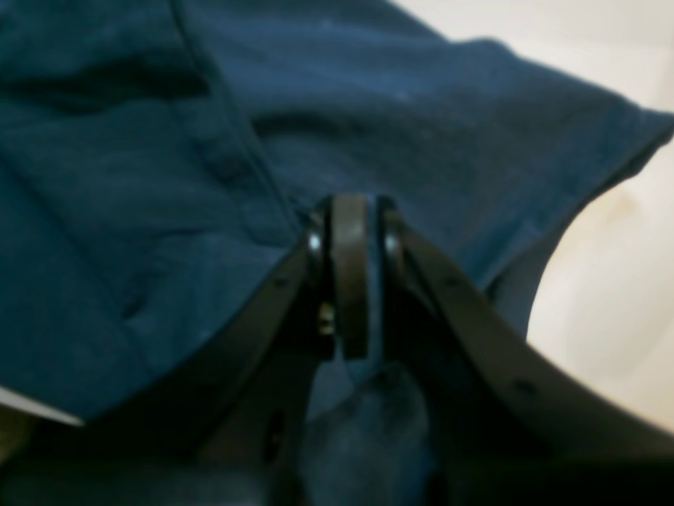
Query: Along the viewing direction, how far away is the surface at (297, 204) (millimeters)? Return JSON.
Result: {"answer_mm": 158}
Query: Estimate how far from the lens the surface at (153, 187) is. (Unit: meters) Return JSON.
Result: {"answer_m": 0.151}
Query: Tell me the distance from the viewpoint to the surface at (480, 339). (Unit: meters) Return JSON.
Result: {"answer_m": 0.065}
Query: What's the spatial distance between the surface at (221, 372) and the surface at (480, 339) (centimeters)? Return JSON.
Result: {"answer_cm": 4.3}
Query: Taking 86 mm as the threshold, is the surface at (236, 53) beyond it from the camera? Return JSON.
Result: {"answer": true}
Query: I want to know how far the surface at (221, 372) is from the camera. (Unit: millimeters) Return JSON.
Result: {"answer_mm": 63}
